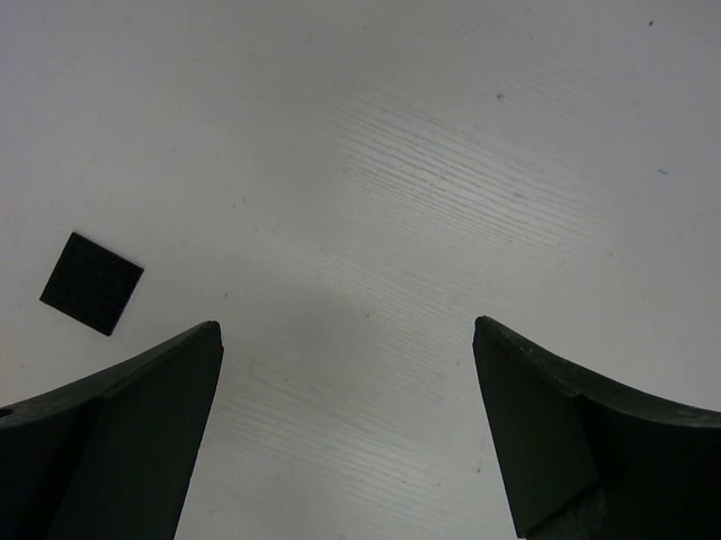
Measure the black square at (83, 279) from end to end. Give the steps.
Physical span: about 4.8 cm
Endpoints: (57, 266), (127, 303)
Apparent span = sqrt((127 - 57)^2 + (303 - 266)^2) = 79 px
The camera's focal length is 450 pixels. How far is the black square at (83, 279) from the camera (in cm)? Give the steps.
Depth = focal length * physical span / apparent span = 450 * 4.8 / 79 = 27.3 cm
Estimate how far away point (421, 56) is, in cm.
26.0
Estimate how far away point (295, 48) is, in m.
0.259
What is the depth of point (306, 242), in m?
0.269
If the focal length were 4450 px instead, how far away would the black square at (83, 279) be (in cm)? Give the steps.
Depth = focal length * physical span / apparent span = 4450 * 4.8 / 79 = 270.4 cm
